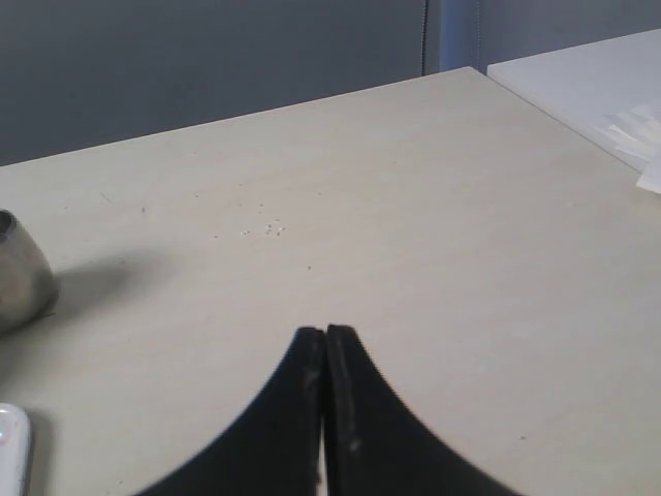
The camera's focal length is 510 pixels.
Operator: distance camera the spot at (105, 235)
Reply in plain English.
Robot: Its depth is about 48.5 centimetres.
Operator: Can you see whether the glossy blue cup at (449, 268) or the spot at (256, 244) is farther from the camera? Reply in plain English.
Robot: This photo doesn't show any glossy blue cup.
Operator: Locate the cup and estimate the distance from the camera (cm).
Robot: (20, 274), 37.5 centimetres
